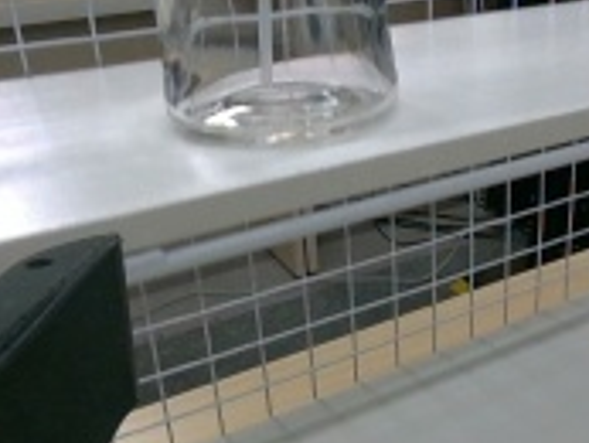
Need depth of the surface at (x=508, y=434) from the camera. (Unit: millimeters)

The depth is 349mm.

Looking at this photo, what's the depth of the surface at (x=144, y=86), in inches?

The camera is 10.1in from the surface at (x=144, y=86).

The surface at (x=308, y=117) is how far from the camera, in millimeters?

186mm from the camera.

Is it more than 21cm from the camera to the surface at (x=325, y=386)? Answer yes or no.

yes

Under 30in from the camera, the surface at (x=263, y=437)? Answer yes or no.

yes

